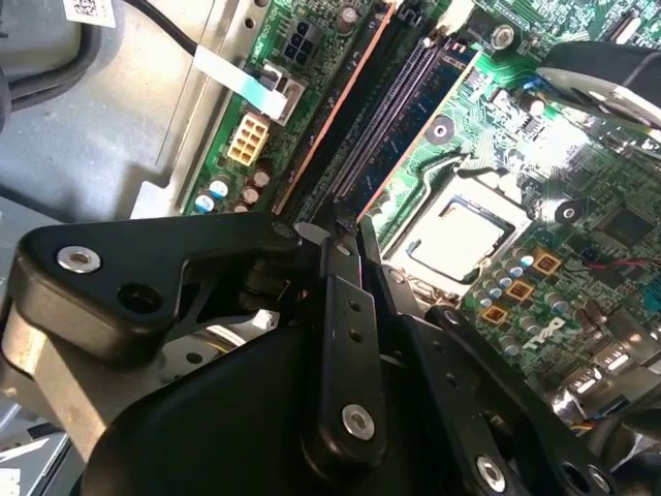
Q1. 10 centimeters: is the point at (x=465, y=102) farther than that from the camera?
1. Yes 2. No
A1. 1.

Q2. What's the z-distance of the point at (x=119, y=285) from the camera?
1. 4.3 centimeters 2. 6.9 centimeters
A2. 2.

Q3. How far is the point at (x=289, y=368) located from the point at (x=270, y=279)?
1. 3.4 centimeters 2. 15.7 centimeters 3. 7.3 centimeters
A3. 1.

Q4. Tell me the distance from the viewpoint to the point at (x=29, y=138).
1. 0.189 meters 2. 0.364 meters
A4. 1.

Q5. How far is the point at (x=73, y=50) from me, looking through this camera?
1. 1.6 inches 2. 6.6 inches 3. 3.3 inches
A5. 2.

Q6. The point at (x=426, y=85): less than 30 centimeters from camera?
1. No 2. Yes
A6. 2.

